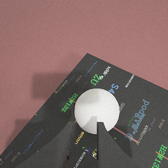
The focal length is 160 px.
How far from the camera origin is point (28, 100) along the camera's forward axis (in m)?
0.216

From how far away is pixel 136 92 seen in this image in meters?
0.176

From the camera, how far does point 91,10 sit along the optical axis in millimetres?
294

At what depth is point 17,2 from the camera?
339 mm

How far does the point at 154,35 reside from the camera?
0.242 meters

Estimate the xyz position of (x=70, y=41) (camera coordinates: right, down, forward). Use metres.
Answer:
(-0.021, -0.070, 0.260)

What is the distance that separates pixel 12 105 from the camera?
0.708 feet

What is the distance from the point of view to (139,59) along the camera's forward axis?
22.3 cm

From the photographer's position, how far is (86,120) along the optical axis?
13.2 cm

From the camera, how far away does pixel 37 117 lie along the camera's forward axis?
179mm
